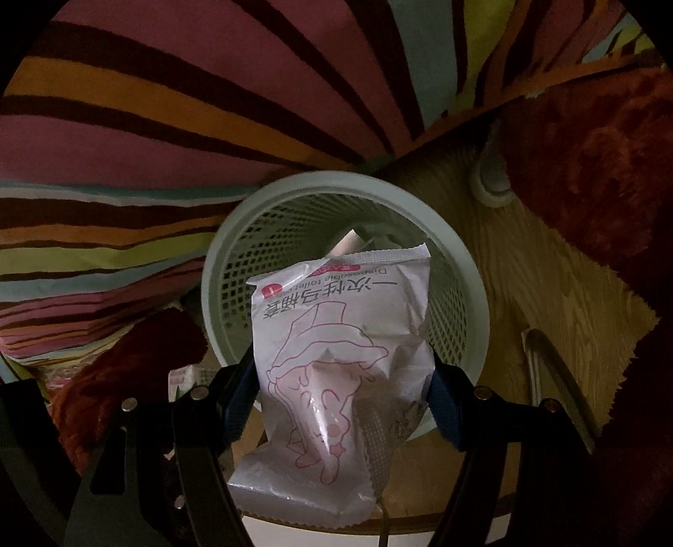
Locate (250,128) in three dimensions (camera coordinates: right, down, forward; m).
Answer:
(-0.045, -0.072, 0.107)

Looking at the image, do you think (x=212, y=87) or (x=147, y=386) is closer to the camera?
(x=212, y=87)

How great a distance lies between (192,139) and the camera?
0.09 m

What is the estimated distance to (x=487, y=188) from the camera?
1.016 ft

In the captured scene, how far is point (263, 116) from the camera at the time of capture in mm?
103

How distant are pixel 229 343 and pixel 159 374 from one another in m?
0.16

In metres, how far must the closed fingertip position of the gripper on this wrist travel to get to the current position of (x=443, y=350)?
0.14

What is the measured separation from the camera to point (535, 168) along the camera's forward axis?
0.14 m

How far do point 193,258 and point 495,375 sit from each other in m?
0.51

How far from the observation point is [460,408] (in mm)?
69

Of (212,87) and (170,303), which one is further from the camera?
(170,303)

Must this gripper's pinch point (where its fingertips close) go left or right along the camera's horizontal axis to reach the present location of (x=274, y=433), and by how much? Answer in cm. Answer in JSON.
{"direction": "left", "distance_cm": 2.6}

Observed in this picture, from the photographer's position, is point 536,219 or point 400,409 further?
point 536,219

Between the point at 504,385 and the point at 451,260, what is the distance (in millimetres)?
399

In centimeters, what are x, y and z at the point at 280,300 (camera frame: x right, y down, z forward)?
(-2.6, 1.1, 11.0)

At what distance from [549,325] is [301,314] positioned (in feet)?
1.52

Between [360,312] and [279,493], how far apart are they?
72mm

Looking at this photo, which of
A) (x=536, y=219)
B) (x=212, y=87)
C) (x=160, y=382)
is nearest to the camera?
(x=212, y=87)

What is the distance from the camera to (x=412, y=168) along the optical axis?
0.36 meters

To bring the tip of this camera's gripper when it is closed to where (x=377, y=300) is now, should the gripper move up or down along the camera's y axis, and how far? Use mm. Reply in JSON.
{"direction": "up", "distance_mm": 27}

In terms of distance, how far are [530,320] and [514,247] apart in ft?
0.44

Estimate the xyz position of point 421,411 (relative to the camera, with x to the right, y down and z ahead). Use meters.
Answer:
(0.034, 0.058, 0.095)

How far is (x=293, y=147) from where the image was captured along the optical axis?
14.5cm

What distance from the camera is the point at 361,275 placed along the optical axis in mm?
106

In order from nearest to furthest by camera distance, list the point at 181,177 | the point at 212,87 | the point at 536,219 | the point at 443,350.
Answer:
the point at 212,87
the point at 181,177
the point at 443,350
the point at 536,219

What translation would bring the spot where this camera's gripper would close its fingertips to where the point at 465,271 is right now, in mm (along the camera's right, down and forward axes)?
(80, -39, 27)

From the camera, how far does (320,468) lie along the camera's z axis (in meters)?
0.07
